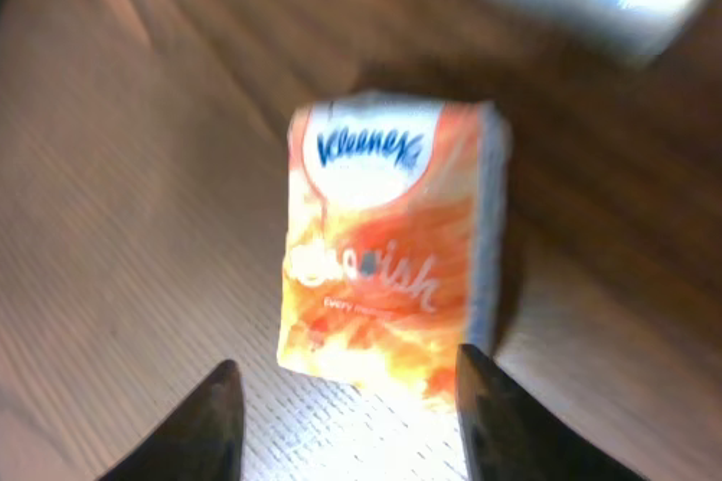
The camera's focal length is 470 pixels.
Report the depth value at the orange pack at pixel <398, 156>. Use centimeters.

11.3

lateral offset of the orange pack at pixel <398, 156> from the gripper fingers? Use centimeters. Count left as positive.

-1.5

